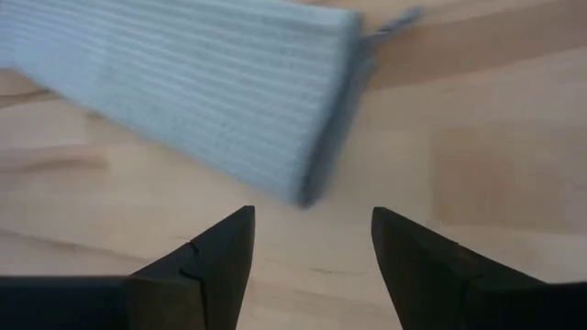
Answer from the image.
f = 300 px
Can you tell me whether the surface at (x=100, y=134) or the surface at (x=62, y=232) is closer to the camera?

Of the surface at (x=100, y=134) and the surface at (x=62, y=232), the one in front from the camera's view is the surface at (x=100, y=134).

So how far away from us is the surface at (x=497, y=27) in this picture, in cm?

The range from the camera to the surface at (x=497, y=27) is 13.2 centimetres.

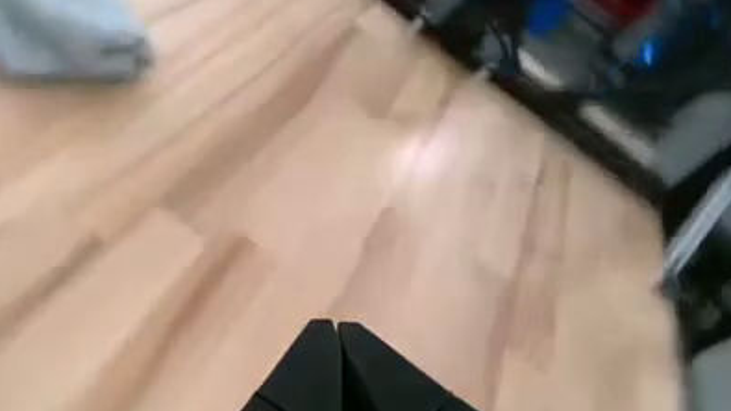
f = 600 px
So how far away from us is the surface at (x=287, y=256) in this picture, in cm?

The range from the camera to the surface at (x=287, y=256) is 41.6 centimetres.

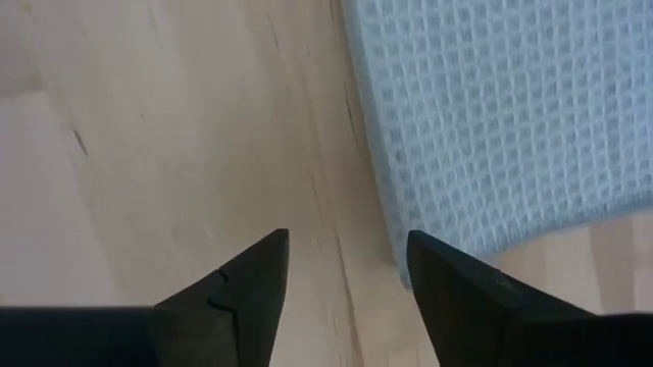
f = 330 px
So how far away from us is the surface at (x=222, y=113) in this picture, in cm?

The range from the camera to the surface at (x=222, y=113) is 12.9 centimetres.

